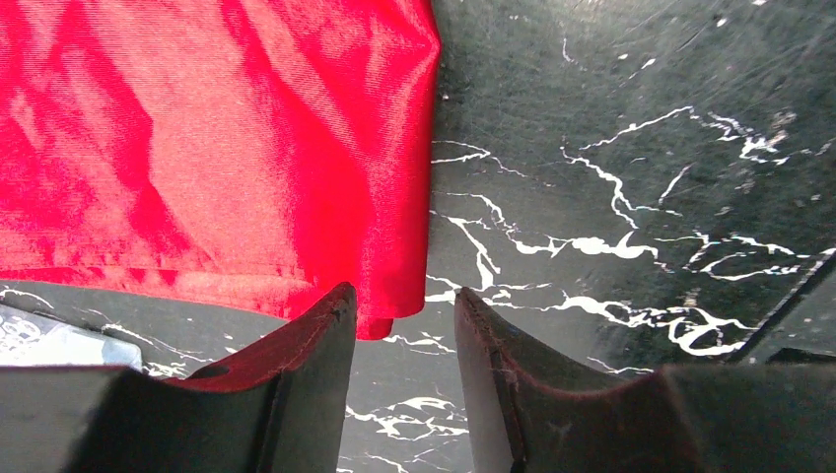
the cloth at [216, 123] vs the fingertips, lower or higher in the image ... Higher.
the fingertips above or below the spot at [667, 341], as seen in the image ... Above.
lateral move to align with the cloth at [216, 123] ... Left: 7.2 cm.
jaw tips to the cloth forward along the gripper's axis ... 5.6 cm.
